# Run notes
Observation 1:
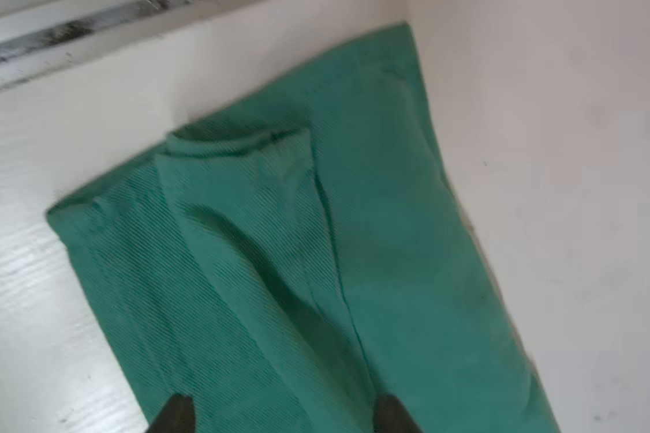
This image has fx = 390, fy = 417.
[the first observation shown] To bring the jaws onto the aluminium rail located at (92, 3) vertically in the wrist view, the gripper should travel 8 centimeters up.
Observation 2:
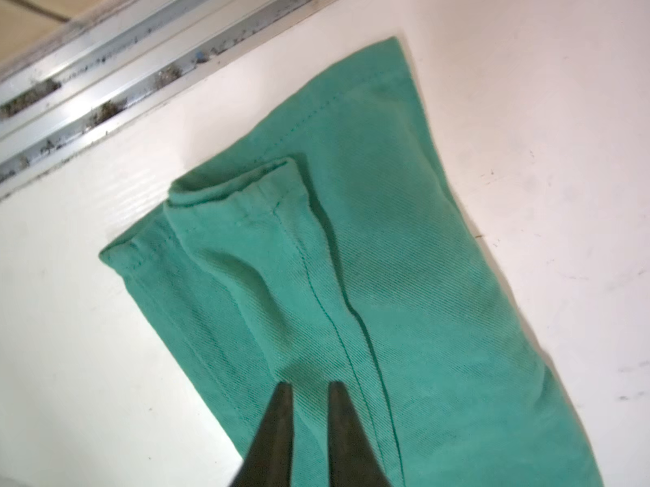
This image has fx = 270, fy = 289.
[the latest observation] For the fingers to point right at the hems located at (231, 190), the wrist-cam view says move up.
